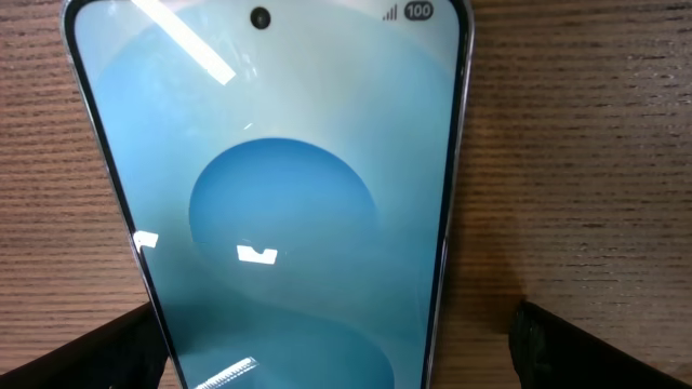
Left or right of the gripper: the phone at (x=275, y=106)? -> Left.
